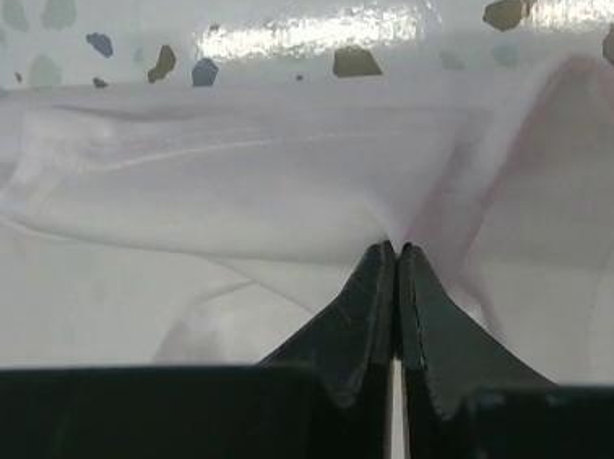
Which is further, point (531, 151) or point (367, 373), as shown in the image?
point (531, 151)

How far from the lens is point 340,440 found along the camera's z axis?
4.8 centimetres

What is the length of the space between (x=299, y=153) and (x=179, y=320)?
0.11m

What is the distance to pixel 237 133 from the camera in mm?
265

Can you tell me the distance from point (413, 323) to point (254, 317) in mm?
207

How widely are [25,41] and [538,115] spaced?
24.4cm

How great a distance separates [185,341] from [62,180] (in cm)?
9.4

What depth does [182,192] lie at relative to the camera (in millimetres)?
277

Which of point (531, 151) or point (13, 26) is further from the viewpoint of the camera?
point (13, 26)

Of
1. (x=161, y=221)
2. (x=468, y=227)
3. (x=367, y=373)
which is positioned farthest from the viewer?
(x=161, y=221)

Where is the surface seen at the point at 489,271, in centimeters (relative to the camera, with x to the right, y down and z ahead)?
(7.0, 1.6, 23.9)

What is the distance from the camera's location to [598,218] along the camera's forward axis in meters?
0.21

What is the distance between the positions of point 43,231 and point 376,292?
0.870 ft

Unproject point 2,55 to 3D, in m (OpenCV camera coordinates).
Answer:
(-0.147, -0.085, 0.328)

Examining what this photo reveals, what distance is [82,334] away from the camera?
1.149 ft

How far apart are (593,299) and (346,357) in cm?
17.1

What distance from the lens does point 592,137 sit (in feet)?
0.68

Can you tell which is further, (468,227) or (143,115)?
(143,115)

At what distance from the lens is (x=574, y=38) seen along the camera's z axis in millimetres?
203

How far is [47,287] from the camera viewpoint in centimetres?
35.3

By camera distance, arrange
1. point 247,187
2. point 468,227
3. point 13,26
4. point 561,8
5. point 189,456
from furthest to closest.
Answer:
1. point 13,26
2. point 247,187
3. point 468,227
4. point 561,8
5. point 189,456

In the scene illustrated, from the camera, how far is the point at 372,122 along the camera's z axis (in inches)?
9.47

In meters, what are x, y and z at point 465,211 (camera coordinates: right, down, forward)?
(0.057, -0.006, 0.224)
